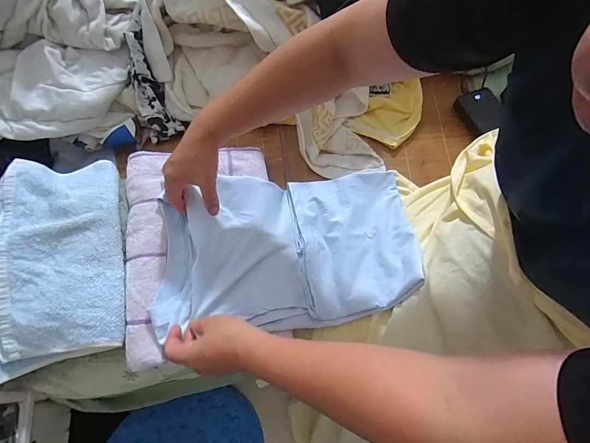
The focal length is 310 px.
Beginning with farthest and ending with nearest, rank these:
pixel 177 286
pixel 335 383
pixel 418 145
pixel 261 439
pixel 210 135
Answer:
pixel 261 439
pixel 418 145
pixel 177 286
pixel 210 135
pixel 335 383

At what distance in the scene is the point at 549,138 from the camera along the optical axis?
24.9 centimetres

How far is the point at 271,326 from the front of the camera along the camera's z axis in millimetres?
430

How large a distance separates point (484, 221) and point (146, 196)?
0.497m

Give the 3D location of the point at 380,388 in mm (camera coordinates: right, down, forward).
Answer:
(66, 128, 237)

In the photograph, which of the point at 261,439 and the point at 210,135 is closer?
the point at 210,135

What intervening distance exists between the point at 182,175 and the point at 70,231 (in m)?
0.203

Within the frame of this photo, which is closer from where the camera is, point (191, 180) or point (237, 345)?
point (237, 345)

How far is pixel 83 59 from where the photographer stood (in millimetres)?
564

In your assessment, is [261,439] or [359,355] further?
[261,439]

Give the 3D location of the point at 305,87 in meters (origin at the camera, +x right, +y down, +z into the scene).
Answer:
(0.012, -0.164, 0.376)

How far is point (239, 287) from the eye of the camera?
439 mm

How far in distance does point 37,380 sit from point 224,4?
2.181 feet

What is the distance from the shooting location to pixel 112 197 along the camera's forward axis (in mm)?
496

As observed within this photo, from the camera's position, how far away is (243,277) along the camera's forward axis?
44.5 centimetres

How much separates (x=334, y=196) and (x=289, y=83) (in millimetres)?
232

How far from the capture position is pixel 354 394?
24.5 centimetres

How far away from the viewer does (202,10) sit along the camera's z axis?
53.1 centimetres

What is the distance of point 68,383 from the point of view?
1.556ft

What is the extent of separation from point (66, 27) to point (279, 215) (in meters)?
0.499

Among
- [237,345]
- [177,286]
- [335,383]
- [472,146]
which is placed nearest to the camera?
[335,383]

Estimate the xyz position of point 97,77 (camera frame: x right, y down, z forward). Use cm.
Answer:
(-36.3, -26.4, 56.5)

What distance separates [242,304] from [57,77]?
1.683 feet
